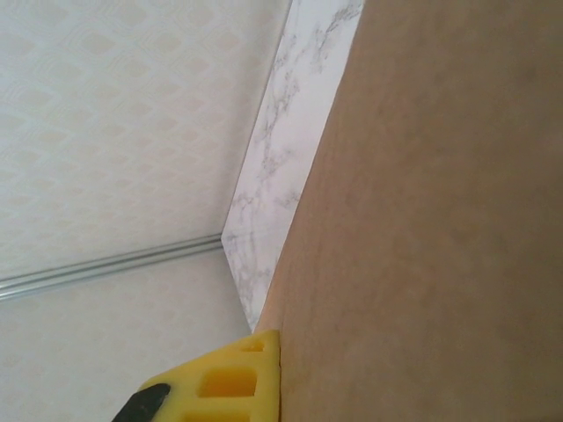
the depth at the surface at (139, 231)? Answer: 729 mm
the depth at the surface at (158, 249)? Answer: 831 mm
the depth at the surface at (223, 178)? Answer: 666 mm
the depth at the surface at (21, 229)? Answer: 569 mm
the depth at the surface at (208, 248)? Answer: 877 mm
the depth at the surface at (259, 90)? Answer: 495 mm
